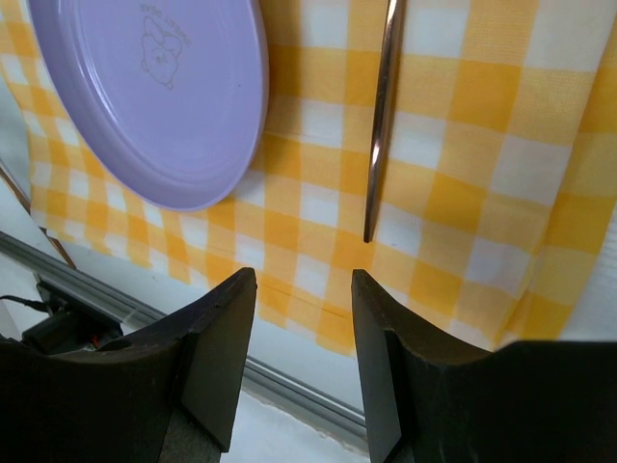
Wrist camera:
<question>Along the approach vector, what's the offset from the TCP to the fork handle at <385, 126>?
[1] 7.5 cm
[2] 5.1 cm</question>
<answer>1</answer>
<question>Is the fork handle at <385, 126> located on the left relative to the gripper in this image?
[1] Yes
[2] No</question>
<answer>2</answer>
